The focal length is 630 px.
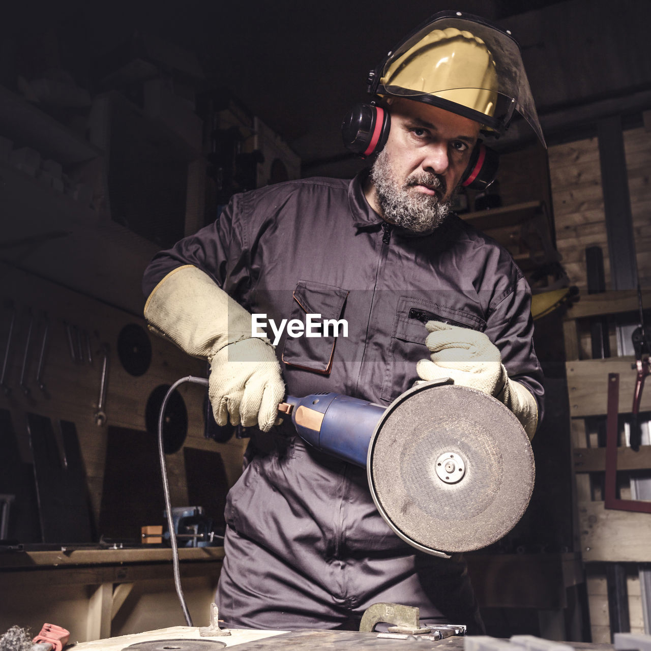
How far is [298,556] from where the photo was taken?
3.54 ft

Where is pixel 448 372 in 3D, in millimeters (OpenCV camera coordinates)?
(188, 72, 966)

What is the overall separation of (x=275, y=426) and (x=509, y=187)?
2086 mm

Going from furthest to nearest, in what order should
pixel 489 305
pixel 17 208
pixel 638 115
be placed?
pixel 638 115 > pixel 17 208 > pixel 489 305

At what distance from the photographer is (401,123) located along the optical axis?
125 cm

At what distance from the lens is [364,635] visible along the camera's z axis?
2.43ft

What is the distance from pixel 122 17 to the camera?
7.59ft

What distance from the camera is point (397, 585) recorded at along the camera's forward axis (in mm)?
1069

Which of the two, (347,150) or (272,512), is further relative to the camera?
(347,150)

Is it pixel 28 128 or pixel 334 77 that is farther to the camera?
pixel 334 77

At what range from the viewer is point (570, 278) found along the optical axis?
2.82 metres

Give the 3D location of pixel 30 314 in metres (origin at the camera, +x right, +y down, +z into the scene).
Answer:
(-0.85, -0.03, 1.83)

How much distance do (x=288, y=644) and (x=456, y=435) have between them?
0.32 metres

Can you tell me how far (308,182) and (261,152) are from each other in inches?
52.4

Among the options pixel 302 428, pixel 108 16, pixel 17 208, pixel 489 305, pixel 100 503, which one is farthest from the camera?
pixel 108 16

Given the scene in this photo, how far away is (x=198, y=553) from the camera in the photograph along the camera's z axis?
1838 millimetres

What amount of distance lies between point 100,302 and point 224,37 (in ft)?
3.76

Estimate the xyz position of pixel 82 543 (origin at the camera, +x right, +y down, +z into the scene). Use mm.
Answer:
(-662, 595, 1725)

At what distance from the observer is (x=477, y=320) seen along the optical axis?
1.22 metres

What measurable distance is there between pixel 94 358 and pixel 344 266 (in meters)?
1.13

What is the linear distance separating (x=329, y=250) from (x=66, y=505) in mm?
1089

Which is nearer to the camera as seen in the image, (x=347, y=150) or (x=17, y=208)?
(x=17, y=208)

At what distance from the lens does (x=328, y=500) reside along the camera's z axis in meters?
1.10
